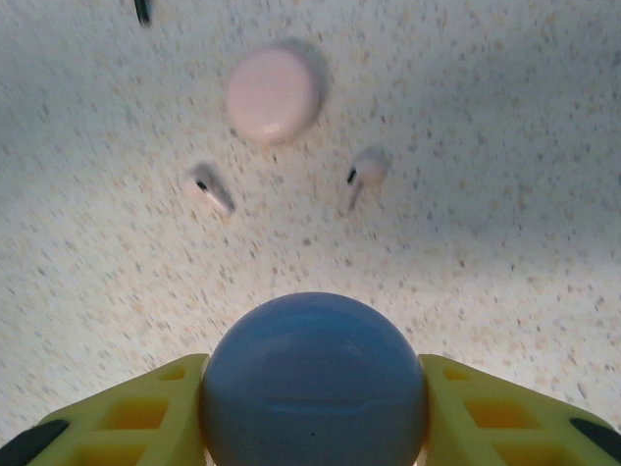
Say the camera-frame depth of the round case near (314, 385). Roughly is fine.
77mm
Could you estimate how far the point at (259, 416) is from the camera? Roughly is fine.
77mm
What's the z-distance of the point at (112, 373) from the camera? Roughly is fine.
227mm
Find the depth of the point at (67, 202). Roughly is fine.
241mm
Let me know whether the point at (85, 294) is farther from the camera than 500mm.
nope
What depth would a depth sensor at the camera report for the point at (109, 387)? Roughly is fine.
227mm
